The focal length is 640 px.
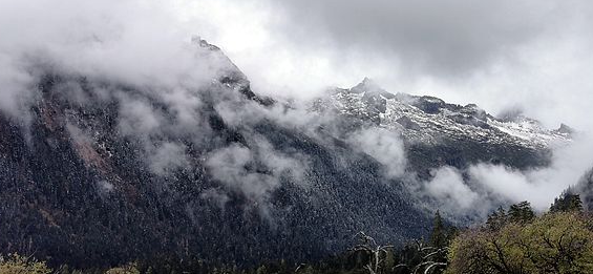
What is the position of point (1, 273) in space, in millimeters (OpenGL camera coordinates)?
(-22847, -10733, -51919)

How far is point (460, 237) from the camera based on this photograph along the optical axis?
5086 cm

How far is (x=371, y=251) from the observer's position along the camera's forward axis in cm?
5447

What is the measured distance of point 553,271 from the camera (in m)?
45.5

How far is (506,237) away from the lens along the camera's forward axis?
4789 centimetres

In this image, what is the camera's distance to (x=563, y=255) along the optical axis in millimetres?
45452

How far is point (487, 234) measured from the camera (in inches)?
1944

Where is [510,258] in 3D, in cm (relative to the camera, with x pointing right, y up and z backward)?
(1582, -901, -4594)

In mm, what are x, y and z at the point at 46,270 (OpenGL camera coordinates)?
(-20741, -11237, -55347)

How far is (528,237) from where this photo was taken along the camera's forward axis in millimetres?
47260

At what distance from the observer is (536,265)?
151 feet

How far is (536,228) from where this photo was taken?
48476mm
